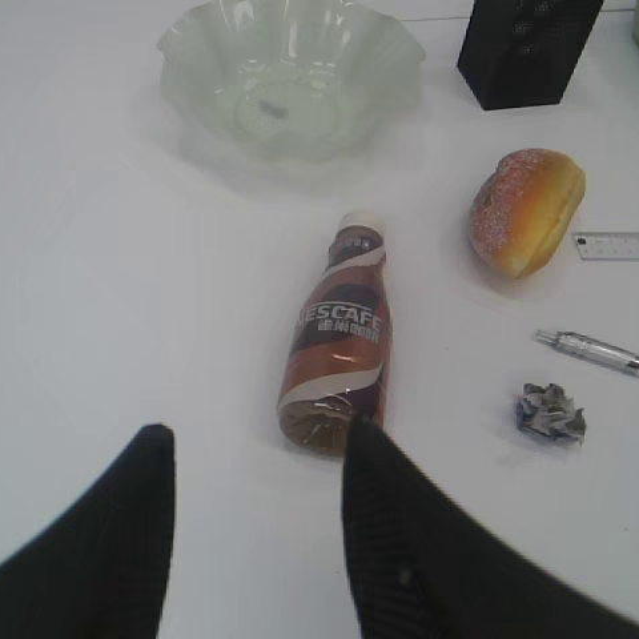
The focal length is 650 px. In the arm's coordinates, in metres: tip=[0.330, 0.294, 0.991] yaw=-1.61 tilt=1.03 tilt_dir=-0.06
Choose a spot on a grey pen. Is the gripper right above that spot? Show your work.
Grey pen: at (582, 346)
Going straight down, the gripper lands: below the image
Error right in the image ≈ 0.216 m
Error up in the image ≈ 0.186 m
Image right, in the arm's axes = (cos(yaw), sin(yaw)) = (cos(-1.61), sin(-1.61)) = (-0.039, -0.999)
Image up, in the arm's axes = (-sin(yaw), cos(yaw)) = (0.999, -0.039)
Move = error right * image right + error up * image up = 0.216 * (-0.039, -0.999) + 0.186 * (0.999, -0.039) = (0.177, -0.223) m
New position = tip + move = (0.330, 0.294) + (0.177, -0.223) = (0.507, 0.071) m
Length of the move = sqrt(0.177^2 + (-0.223)^2) = 0.285 m
Lined up (within 0.02 m)? 0.285 >= 0.02, so no
